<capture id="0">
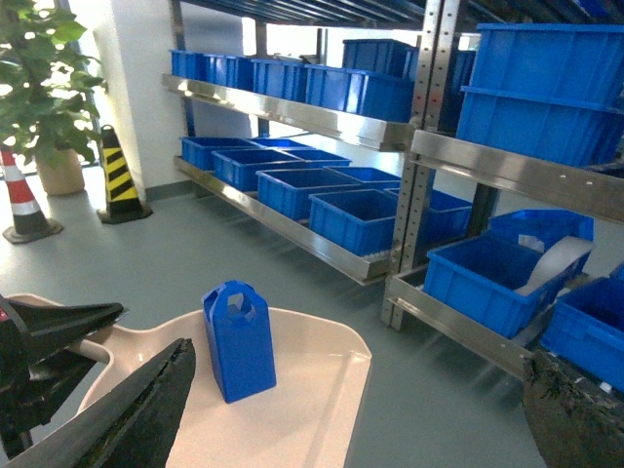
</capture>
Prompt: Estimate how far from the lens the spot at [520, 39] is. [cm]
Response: Estimated at 96.1 cm.

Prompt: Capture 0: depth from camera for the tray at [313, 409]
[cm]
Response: It's 30.6 cm away.

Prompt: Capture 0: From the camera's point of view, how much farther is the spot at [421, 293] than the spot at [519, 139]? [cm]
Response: Close to 37.0 cm.

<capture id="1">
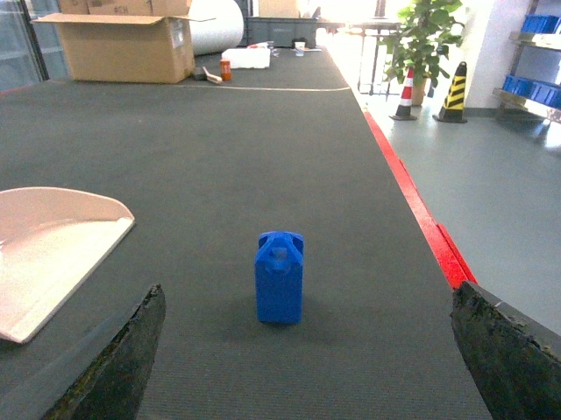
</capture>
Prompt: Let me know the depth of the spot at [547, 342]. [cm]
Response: Its depth is about 6.9 cm.

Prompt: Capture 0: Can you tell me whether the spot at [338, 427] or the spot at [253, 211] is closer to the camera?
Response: The spot at [338, 427] is closest.

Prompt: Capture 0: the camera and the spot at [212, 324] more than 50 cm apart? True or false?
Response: False.

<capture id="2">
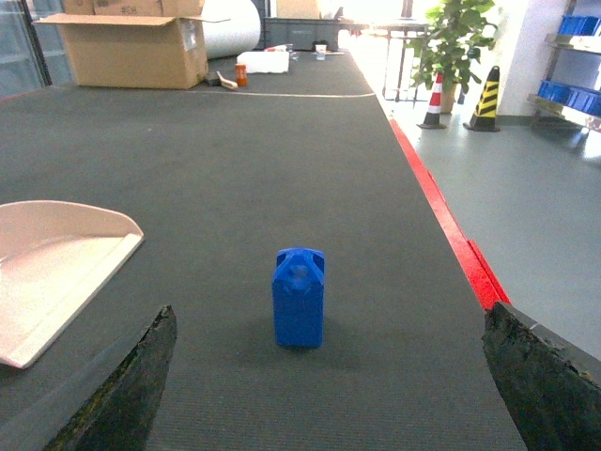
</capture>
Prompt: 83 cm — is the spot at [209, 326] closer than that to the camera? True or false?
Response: True.

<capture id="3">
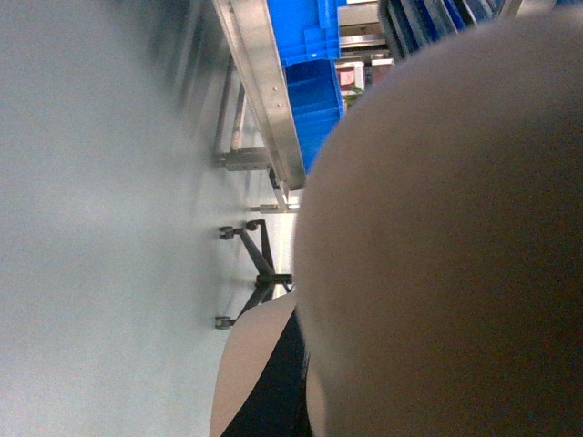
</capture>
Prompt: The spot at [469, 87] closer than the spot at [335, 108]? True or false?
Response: True.

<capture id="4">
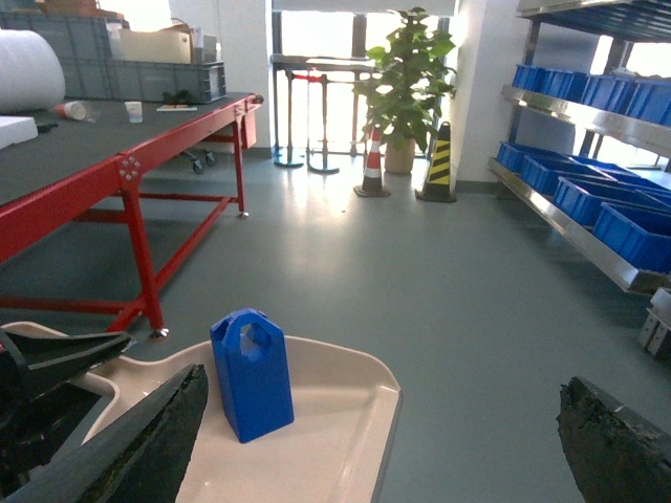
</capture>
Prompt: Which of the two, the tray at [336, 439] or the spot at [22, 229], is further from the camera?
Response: The spot at [22, 229], by depth.

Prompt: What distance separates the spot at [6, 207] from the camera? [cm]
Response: The depth is 97.0 cm.

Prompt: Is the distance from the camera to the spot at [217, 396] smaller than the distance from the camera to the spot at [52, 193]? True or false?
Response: True.

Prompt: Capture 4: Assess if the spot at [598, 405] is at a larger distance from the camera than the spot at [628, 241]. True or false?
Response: False.

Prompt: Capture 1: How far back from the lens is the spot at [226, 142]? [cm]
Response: It's 84.4 cm away.

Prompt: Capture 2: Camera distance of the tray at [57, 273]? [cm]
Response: I'd estimate 44.1 cm.

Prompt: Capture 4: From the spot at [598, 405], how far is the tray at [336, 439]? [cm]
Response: The distance is about 26.2 cm.

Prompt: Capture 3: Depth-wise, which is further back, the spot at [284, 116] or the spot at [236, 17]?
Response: The spot at [284, 116] is the more distant one.

